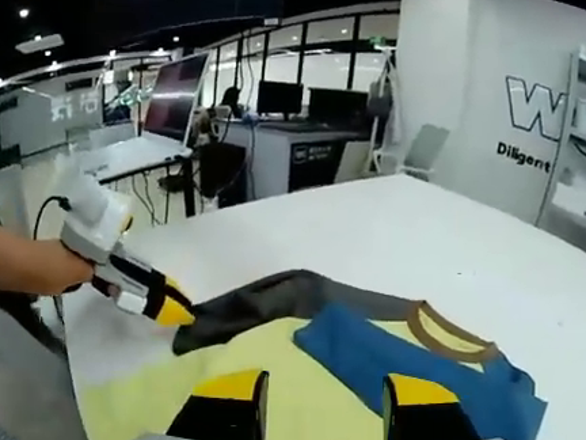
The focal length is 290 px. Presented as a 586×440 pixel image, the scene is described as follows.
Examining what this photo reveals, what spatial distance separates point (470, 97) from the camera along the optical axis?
82.35 inches

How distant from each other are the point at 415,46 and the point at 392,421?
286.7 cm

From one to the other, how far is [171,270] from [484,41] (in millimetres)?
2940

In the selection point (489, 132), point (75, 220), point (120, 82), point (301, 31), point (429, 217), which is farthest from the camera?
point (120, 82)

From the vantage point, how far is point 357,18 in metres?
3.18

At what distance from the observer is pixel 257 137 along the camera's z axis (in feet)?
7.93

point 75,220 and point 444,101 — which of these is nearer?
point 75,220

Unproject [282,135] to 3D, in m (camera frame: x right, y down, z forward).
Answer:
(-0.086, -0.669, 2.195)

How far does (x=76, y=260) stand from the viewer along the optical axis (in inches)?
8.98

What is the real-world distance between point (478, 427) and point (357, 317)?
203 mm

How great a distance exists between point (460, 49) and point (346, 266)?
2.47 meters

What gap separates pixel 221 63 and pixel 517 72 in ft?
19.45

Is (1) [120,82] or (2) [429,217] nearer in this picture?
(2) [429,217]

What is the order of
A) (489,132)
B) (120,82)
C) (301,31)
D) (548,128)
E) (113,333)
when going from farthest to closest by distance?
1. (120,82)
2. (301,31)
3. (489,132)
4. (548,128)
5. (113,333)

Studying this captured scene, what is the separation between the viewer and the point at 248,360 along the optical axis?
0.887 feet

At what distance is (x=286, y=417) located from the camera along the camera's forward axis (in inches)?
8.45

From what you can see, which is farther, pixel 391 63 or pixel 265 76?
pixel 265 76

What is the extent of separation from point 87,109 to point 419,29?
5872 mm

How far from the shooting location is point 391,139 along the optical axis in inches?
96.58

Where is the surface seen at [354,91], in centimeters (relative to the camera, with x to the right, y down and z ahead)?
(74.0, -161.9, 328.0)

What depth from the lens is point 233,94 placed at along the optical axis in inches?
128.66

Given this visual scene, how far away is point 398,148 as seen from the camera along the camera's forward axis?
2452 millimetres

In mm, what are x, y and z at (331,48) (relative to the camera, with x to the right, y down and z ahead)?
(511, -2539, 3649)
